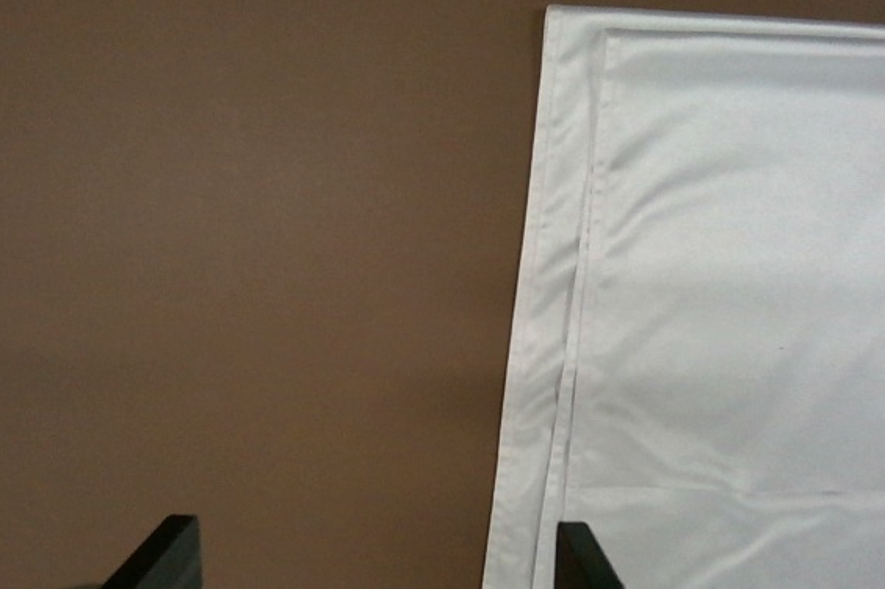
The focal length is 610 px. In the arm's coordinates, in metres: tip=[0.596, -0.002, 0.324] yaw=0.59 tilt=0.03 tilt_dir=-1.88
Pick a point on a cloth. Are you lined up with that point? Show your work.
Cloth: pixel (710, 403)
Spot straight below the gripper: (415, 353)
Gap right in the image ≈ 0.237 m
Gap up in the image ≈ -0.045 m
Image right, in the arm's axes = (cos(yaw), sin(yaw)) = (cos(0.59), sin(0.59)) = (0.831, 0.556)
Image up, in the arm's axes = (-sin(yaw), cos(yaw)) = (-0.556, 0.831)
Move = gap right · image right + gap up · image up = 0.237 · (0.831, 0.556) + (-0.045) · (-0.556, 0.831) = (0.222, 0.094) m
New position = tip + move = (0.596, -0.002) + (0.222, 0.094) = (0.818, 0.092) m
Length of the move = √(0.222² + 0.094²) = 0.241 m
Lined up (within 0.02 m)? 0.241 ≥ 0.02, so no
